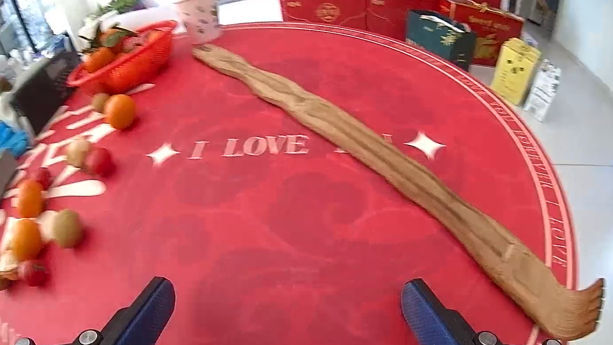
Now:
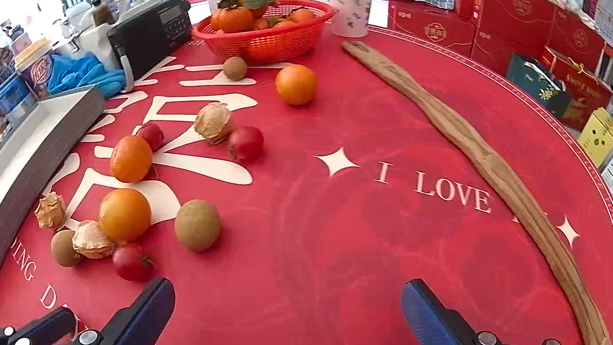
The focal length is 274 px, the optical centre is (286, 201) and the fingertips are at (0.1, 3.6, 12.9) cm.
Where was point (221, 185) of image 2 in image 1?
[87, 199]
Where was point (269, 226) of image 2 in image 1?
[113, 219]
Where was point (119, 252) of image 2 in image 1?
[22, 267]
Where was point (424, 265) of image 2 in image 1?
[228, 217]
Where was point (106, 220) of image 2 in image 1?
[11, 246]
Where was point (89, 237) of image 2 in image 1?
[6, 262]
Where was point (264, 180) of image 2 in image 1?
[113, 185]
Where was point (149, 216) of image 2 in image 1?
[40, 236]
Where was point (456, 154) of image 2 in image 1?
[274, 112]
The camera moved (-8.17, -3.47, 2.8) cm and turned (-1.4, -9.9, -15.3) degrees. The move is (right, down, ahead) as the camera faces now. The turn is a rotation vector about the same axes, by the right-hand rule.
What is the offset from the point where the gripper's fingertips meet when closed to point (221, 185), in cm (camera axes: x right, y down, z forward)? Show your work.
In image 1: (87, 199)
Lens distortion: too large to triangulate
Depth by eye ~ 17.8 cm
Right of the camera = (x - centre x) * depth / focal length = (221 - 286) * 17.8 / 274 = -4.2 cm
Down from the camera = (y - centre y) * depth / focal length = (185 - 201) * 17.8 / 274 = -1.0 cm
From the fingertips = (right, down, depth) - fingertips = (-4.2, -1.0, 17.8) - (0.1, 3.6, 12.9) = (-4.3, -4.6, 4.9) cm
Between the fingers? no
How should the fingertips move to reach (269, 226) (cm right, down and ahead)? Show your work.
In image 1: (113, 219)
Lens distortion: too large to triangulate
Depth by eye ~ 15.5 cm
Right of the camera = (x - centre x) * depth / focal length = (269 - 286) * 15.5 / 274 = -1.0 cm
Down from the camera = (y - centre y) * depth / focal length = (226 - 201) * 15.5 / 274 = 1.4 cm
From the fingertips = (right, down, depth) - fingertips = (-1.0, 1.4, 15.5) - (0.1, 3.6, 12.9) = (-1.1, -2.2, 2.6) cm
Between the fingers? no
